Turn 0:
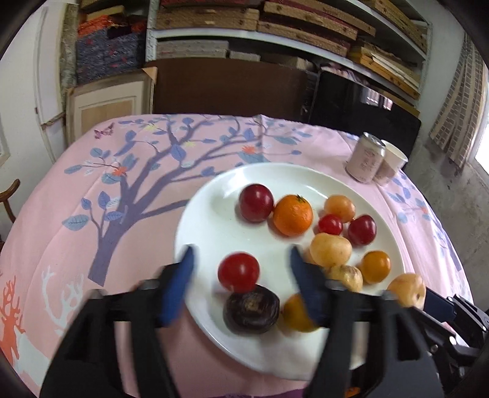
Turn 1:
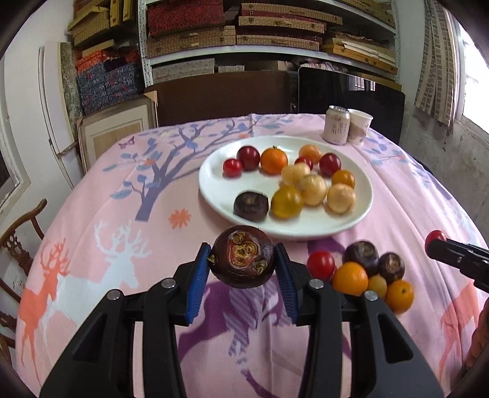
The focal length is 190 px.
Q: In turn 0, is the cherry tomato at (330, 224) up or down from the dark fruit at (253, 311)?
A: Up
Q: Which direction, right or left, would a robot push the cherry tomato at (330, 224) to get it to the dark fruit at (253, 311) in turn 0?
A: Left
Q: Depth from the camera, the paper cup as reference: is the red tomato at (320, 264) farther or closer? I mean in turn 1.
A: Closer
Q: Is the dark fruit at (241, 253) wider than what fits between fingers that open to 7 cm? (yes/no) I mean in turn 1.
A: No
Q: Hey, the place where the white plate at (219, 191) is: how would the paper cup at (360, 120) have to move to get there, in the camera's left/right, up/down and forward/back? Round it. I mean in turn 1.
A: Left: 33 cm, down: 19 cm, back: 10 cm
